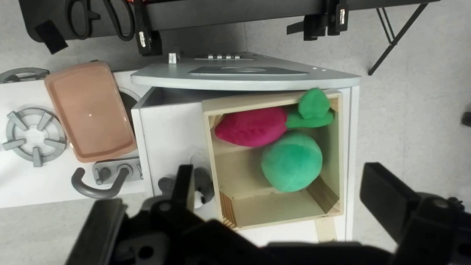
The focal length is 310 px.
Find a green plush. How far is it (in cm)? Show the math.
Position in the image: (292, 158)
Edge pixels: (268, 181), (316, 143)
Size in pixels = √((316 - 268)² + (181 - 143)²) = 61 px
Physical size ≈ 6.5 cm
Depth = focal length × physical size / size in pixels = 310 × 6.5 / 61 = 33.0 cm
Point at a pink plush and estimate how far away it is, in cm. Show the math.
Position in the image: (251, 128)
Edge pixels: (215, 134), (285, 124)
Size in pixels = √((285 - 215)² + (134 - 124)²) = 71 px
Physical size ≈ 7.3 cm
Depth = focal length × physical size / size in pixels = 310 × 7.3 / 71 = 31.9 cm
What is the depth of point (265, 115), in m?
0.301
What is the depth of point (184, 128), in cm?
35.7
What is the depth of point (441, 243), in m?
0.087
